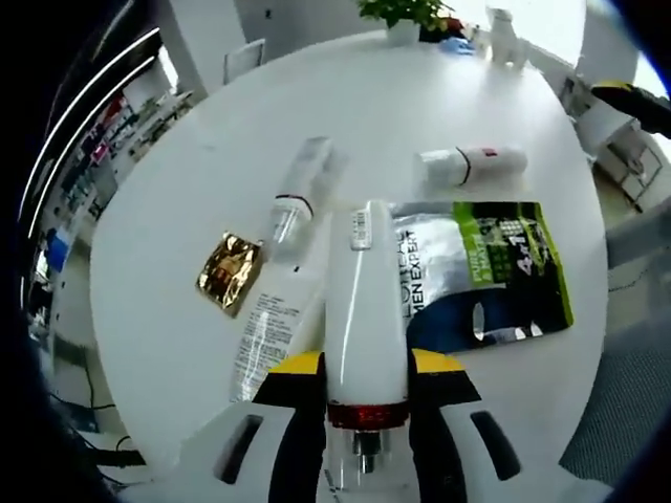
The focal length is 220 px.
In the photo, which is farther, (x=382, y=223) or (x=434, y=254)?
(x=434, y=254)

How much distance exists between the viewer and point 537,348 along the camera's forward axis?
11.3cm

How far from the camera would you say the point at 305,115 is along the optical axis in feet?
0.91

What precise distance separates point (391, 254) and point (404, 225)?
0.180ft

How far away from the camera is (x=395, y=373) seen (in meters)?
0.09

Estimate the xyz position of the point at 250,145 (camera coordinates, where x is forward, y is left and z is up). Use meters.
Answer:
(0.263, 0.156, 0.163)

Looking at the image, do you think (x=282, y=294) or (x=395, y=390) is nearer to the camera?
(x=395, y=390)

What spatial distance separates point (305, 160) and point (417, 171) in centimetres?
10.4

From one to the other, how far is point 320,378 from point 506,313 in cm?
12.7

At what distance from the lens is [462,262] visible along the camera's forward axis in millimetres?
146

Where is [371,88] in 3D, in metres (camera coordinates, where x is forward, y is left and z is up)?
(0.305, -0.024, 0.295)

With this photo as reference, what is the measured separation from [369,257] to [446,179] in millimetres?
108

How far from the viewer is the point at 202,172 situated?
257 millimetres

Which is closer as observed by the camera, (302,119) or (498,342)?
(498,342)

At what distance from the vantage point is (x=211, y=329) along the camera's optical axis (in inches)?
5.93

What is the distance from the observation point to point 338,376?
0.287 feet

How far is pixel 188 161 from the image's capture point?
28.9cm
